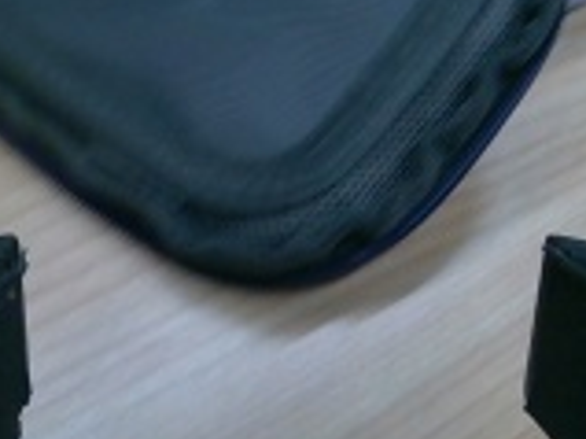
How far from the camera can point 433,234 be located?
17.2 cm

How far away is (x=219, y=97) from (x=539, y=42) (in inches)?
2.73

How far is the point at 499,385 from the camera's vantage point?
153mm

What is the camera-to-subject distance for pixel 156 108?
0.18 metres

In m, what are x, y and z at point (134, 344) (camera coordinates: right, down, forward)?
(-0.030, 0.024, 0.149)

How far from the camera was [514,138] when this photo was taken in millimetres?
192

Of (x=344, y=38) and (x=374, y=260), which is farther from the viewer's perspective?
(x=344, y=38)

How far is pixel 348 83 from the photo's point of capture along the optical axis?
181 mm

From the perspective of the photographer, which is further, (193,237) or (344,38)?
(344,38)

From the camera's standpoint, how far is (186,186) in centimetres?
16.3

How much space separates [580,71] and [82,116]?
122 millimetres

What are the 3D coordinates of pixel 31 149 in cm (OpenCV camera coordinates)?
(-5.9, -1.6, 17.4)

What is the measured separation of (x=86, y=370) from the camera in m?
0.14

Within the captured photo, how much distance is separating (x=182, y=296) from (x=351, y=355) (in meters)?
0.04

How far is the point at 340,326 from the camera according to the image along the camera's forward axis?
157mm

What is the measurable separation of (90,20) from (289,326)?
92 mm

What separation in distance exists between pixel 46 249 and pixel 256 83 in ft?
0.20

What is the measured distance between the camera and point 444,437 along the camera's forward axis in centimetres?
14.5

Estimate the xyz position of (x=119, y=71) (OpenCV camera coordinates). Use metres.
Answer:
(-0.040, -0.034, 0.183)

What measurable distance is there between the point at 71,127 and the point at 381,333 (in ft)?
0.26
